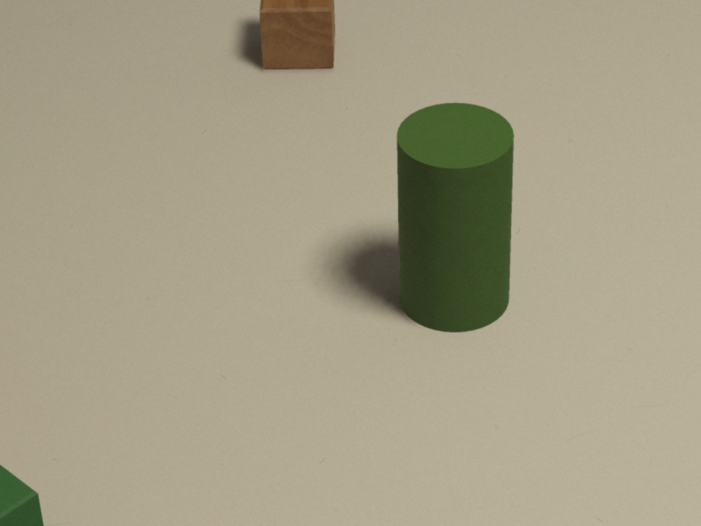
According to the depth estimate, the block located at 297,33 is 963 millimetres from the camera.
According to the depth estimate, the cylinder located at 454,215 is 776 millimetres from the camera.
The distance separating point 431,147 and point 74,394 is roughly 173 millimetres.
